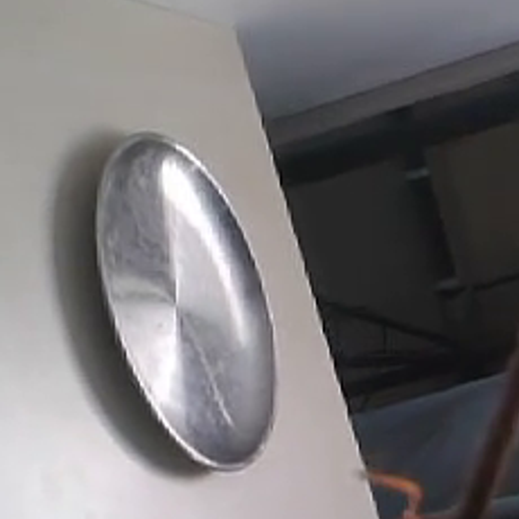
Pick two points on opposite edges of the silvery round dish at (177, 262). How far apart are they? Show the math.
True size: about 20.2 cm
Edges: (132, 139), (242, 466)
Size in pixels = sqrt((242 - 132)^2 + (466 - 139)^2) = 345 px
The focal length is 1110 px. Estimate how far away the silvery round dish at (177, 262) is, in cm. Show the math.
Depth = focal length * true size / size in pixels = 1110 * 20.2 / 345 = 65.0 cm
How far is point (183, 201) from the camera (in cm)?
69.4
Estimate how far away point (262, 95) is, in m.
1.285
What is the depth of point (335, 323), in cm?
284.3
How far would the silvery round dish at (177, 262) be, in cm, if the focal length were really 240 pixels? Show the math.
Depth = focal length * true size / size in pixels = 240 * 20.2 / 345 = 14.1 cm
